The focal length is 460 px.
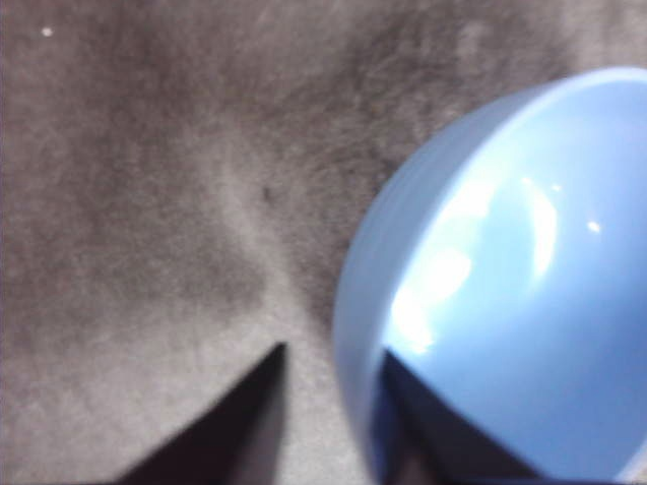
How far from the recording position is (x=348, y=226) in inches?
5.87

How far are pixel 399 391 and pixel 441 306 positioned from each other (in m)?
0.075

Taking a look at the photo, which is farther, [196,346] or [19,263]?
[196,346]

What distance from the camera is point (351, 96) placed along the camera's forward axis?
0.455 feet

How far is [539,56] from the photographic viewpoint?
0.545 ft

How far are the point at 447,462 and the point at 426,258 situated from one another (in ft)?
0.302

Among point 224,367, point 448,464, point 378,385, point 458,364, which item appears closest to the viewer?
point 448,464

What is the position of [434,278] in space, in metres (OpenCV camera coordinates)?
(0.038, 0.012, 0.158)

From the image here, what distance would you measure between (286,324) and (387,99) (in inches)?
3.08

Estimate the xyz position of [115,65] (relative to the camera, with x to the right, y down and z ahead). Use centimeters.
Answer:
(-4.9, -4.2, 11.1)

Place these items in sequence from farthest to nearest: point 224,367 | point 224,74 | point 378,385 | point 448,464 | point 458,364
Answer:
1. point 458,364
2. point 224,367
3. point 224,74
4. point 378,385
5. point 448,464

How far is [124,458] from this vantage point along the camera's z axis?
0.135 metres

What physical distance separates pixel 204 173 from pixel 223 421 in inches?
2.66

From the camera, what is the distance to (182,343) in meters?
0.135

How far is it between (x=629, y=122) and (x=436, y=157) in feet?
0.211

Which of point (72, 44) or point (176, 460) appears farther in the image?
point (72, 44)

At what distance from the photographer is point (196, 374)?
139mm

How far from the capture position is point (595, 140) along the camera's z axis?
0.139 meters

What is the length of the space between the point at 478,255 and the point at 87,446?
13.6cm

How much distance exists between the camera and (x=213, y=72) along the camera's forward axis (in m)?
0.120

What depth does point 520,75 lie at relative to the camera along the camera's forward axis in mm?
165

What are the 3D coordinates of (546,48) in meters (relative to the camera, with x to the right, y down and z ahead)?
(0.081, -0.070, 0.167)

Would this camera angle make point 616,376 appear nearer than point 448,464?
No
